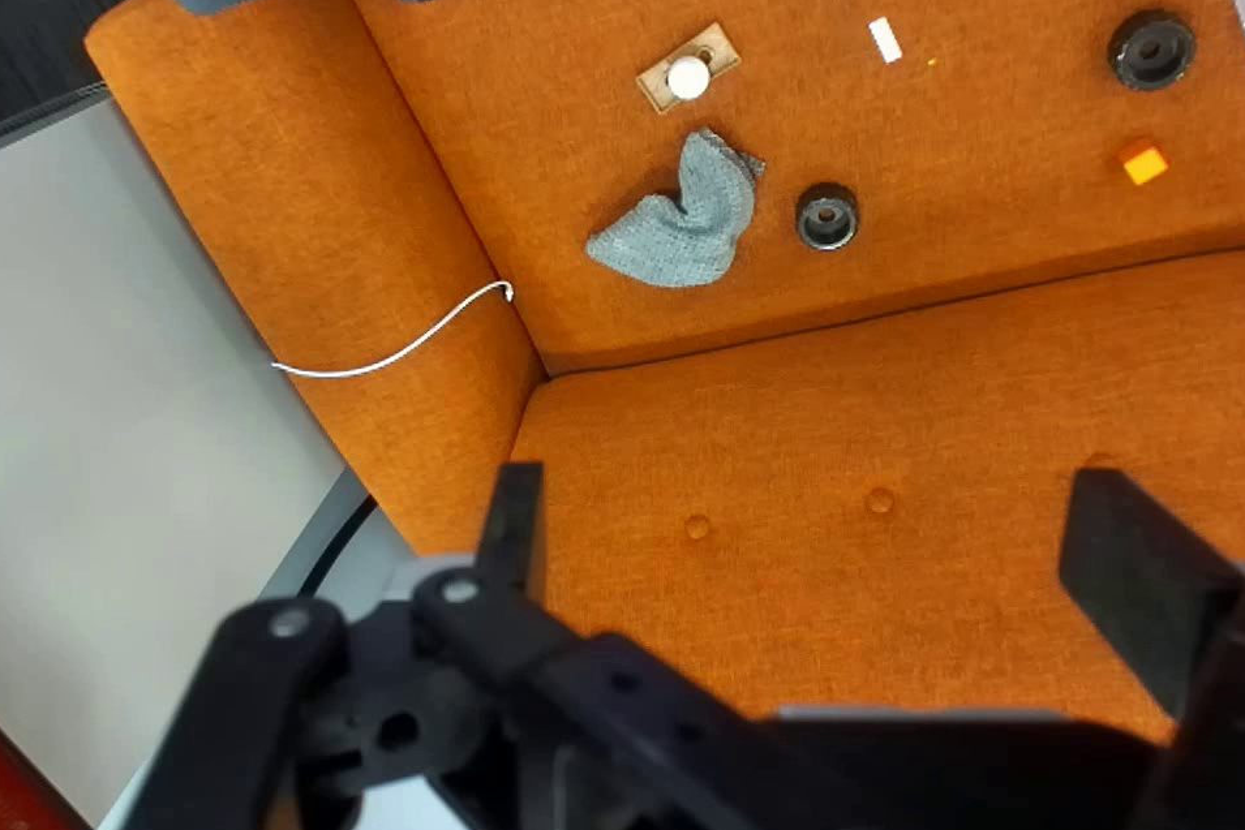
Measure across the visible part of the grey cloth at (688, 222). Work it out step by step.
Physical size ≈ 16.5 cm
Opposite edges: (635, 279), (750, 158)
Apparent size = √((750 - 635)² + (279 - 158)²) = 167 px
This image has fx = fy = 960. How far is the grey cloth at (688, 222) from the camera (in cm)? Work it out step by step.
Distance = focal length × physical size / apparent size = 960 × 16.5 / 167 = 94.9 cm
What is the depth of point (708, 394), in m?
1.000
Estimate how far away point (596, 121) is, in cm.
95.0
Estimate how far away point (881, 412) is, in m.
0.905
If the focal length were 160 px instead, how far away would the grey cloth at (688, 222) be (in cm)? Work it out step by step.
Distance = focal length × physical size / apparent size = 160 × 16.5 / 167 = 15.8 cm
